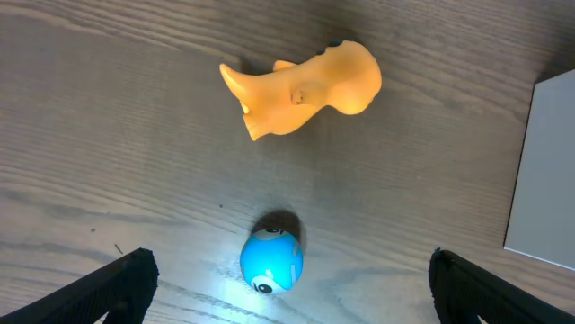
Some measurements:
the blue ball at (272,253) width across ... 56 millimetres
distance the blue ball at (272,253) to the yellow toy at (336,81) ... 161 millimetres
